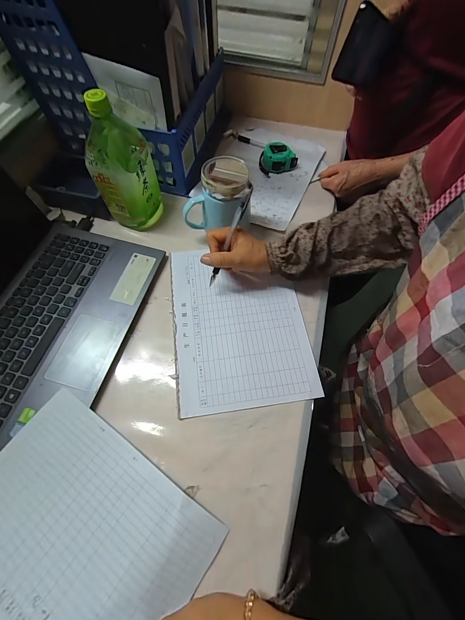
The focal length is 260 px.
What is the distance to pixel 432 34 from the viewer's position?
1.185 ft

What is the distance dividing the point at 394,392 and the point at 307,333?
5.87 inches

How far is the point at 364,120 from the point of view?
53.9cm

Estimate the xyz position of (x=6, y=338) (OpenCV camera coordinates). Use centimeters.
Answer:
(-34.3, 4.3, 39.7)

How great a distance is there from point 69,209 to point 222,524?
0.59m

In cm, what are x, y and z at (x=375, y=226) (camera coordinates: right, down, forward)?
(19.4, -11.3, 35.6)

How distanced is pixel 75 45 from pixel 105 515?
0.61 m

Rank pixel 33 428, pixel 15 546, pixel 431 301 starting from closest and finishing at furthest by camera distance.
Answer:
pixel 431 301 → pixel 15 546 → pixel 33 428

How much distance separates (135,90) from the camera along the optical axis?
394 millimetres

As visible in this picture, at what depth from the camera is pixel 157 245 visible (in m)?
0.49

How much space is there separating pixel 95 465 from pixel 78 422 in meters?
0.06

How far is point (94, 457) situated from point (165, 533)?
0.413ft

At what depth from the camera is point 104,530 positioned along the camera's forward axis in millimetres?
299

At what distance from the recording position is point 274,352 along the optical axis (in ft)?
1.33

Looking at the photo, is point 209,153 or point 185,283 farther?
point 209,153

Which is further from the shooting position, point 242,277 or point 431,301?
point 242,277

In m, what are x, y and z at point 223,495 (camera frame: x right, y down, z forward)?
(-0.011, 0.232, 0.327)

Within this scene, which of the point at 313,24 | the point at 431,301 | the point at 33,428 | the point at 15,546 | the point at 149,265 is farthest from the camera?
the point at 313,24

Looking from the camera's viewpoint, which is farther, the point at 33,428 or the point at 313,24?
the point at 313,24

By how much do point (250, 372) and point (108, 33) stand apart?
1.770 ft

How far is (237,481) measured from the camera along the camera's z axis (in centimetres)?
33.5

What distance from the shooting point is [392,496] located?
1.566ft

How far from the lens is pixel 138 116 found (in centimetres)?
42.9
